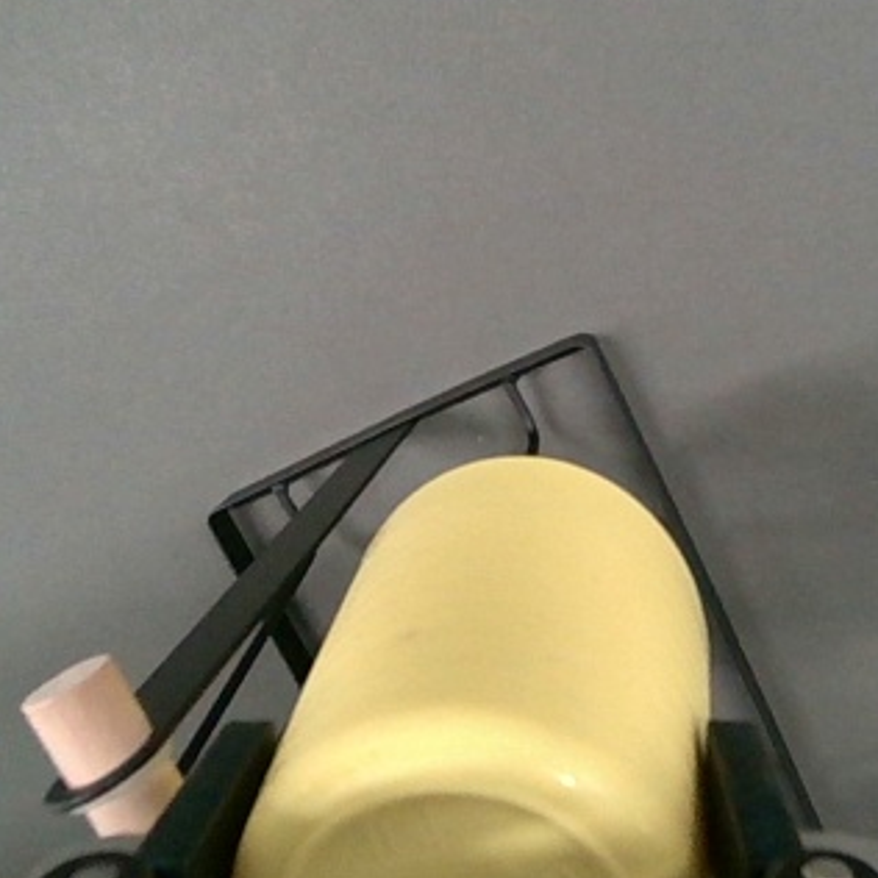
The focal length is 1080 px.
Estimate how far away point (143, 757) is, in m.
0.157
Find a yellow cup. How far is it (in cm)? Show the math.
Position in the image: (470, 859)
Opposite edges: (273, 764), (696, 764)
Size in pixels = 696 - 273 = 423 px
True size ≈ 5.3 cm
Depth = focal length * true size / size in pixels = 1080 * 5.3 / 423 = 13.5 cm
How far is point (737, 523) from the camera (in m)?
0.321
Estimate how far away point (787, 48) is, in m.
0.285
